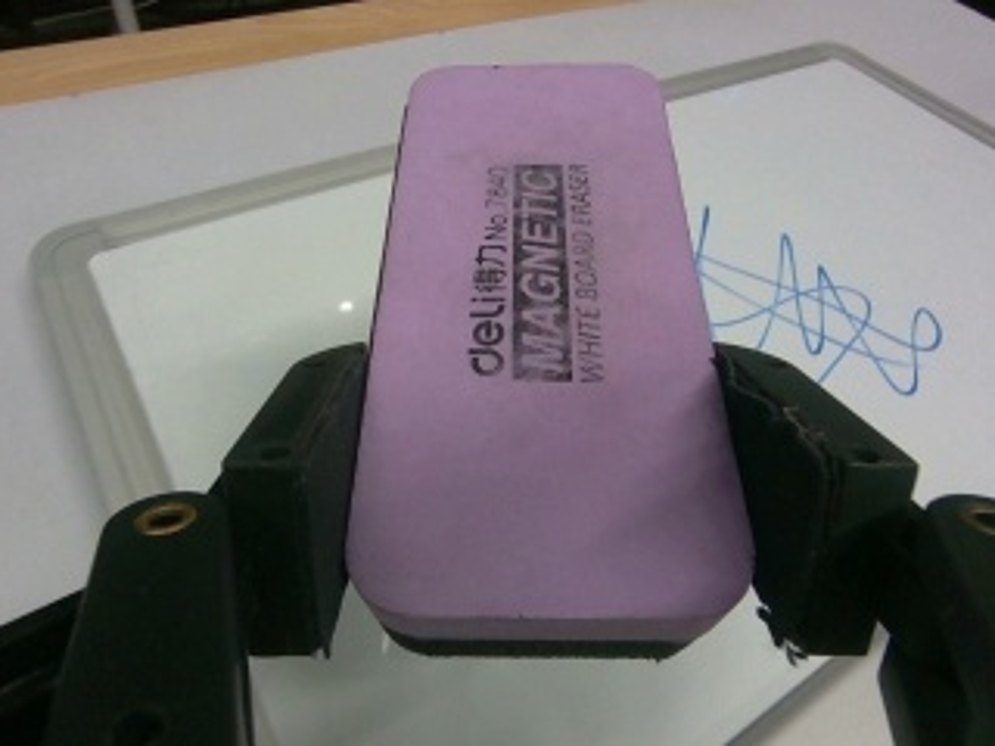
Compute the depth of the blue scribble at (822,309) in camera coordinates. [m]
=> 0.259 m
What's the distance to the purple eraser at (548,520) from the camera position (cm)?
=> 7.9 cm
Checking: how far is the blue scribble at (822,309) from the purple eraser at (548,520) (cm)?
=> 22.3 cm
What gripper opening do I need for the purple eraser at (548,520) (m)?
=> 0.045 m
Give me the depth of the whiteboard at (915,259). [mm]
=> 285 mm
